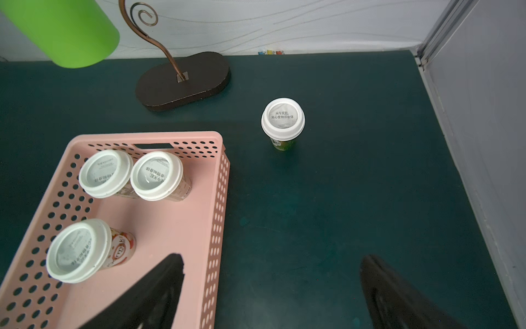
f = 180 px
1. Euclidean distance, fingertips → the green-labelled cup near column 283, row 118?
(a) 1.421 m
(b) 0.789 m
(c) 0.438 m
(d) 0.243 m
d
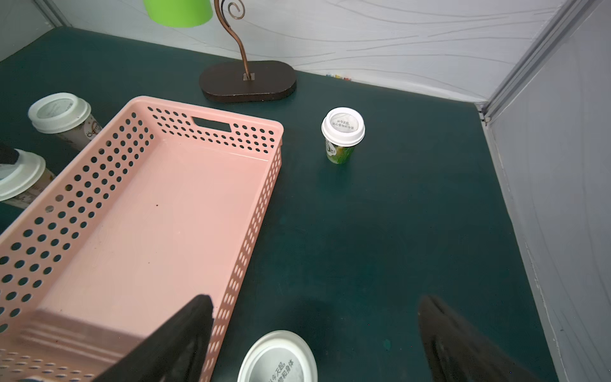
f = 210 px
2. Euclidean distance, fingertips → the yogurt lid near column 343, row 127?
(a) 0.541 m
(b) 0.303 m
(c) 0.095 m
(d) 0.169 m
b
